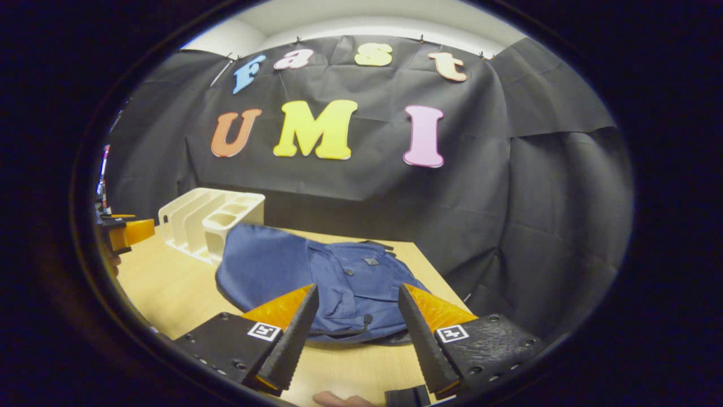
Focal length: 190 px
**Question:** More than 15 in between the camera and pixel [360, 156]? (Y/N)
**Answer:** Y

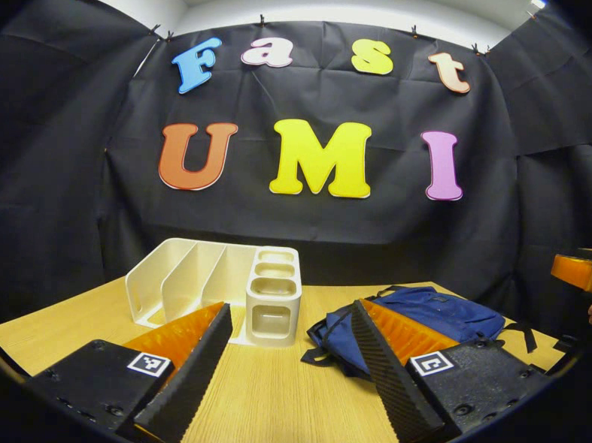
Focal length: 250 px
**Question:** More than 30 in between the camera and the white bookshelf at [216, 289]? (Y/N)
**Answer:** N

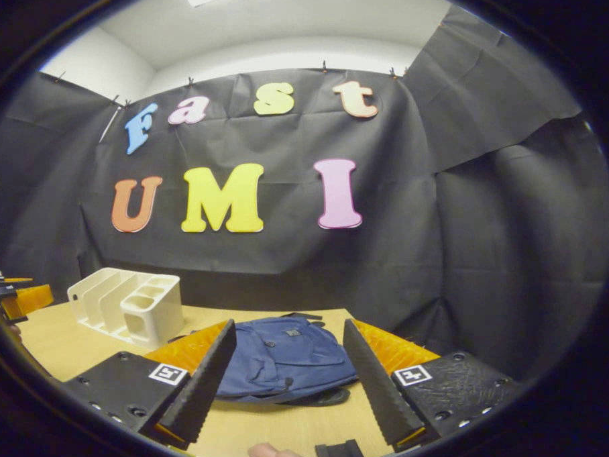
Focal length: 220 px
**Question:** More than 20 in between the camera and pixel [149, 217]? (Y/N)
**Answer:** Y

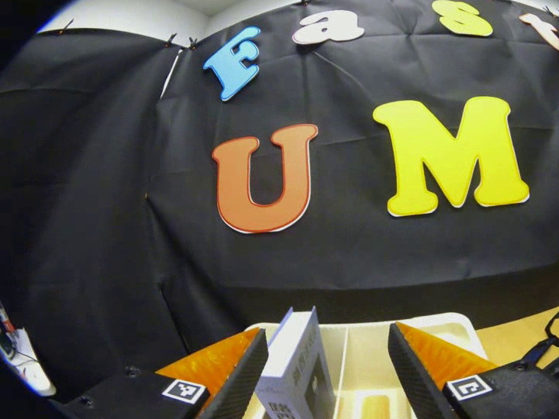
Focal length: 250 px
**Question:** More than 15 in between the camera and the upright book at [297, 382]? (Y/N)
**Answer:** N

